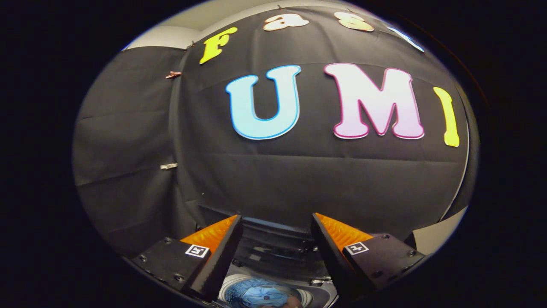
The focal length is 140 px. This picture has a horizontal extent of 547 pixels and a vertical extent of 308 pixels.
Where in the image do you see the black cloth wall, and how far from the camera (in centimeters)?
(299,179), 50.3 centimeters

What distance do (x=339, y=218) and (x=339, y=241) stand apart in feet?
1.55

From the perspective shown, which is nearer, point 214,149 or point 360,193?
point 360,193

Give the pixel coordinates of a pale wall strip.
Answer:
(440, 233)

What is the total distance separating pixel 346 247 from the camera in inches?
2.60

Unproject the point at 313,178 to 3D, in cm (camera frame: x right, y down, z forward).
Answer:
(12.9, 7.6, 48.1)

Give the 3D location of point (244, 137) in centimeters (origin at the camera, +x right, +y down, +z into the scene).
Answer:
(-13.3, -10.7, 55.5)

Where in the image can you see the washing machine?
(318, 295)

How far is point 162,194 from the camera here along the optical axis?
64.2 centimetres

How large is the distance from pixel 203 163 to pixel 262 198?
0.39m

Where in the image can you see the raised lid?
(277, 241)

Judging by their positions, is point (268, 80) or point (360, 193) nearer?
point (360, 193)

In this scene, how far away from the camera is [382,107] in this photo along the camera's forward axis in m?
0.34

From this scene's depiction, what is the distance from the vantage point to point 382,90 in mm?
317

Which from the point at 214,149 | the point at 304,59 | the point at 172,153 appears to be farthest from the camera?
the point at 172,153

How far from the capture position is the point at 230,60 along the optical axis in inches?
19.93

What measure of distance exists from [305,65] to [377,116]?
1.083 ft

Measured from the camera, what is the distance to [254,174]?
1.880 ft

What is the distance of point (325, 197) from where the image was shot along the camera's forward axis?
0.47 m

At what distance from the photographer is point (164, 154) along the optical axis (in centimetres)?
67.2

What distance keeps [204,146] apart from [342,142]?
63.4 centimetres
